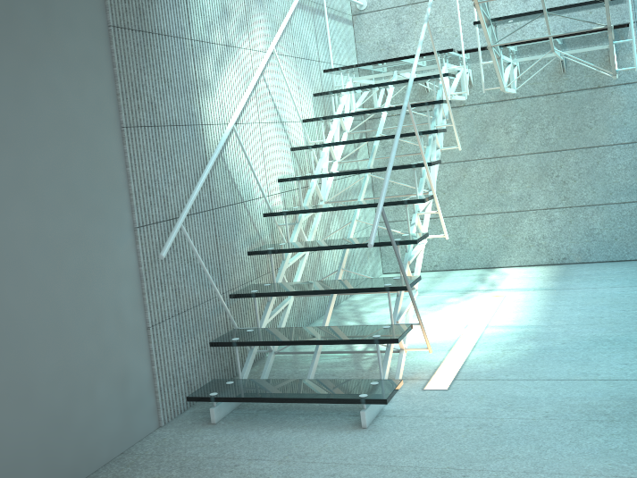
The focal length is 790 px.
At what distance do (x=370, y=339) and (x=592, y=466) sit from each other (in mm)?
972

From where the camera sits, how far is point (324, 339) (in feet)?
10.6

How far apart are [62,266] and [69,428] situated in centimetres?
55

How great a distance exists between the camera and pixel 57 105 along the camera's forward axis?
273cm

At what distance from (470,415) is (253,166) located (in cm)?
182

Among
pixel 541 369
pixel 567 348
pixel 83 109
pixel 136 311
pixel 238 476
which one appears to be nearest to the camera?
pixel 238 476

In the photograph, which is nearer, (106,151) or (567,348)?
(106,151)

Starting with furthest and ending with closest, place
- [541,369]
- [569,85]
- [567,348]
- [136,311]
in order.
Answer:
[569,85], [567,348], [541,369], [136,311]

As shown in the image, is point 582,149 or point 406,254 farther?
point 582,149

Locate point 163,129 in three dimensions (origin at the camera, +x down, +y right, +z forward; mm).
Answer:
(-472, -669, 3355)

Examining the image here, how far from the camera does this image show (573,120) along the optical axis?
18.4ft

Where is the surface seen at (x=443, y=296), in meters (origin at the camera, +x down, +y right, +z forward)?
(0.36, 0.80, 5.15)

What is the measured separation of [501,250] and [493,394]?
285cm

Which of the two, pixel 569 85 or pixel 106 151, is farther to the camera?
pixel 569 85

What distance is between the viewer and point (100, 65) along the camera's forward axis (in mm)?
2984

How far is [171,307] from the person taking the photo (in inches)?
132

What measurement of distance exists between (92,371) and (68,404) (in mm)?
165

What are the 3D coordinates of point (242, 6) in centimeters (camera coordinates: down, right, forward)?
(-126, -41, 420)

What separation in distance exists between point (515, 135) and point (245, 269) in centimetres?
264

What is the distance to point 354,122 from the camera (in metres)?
5.88

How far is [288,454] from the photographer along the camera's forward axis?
9.16ft

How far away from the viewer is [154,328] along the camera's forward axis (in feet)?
10.5

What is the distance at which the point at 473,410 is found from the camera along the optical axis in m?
3.03
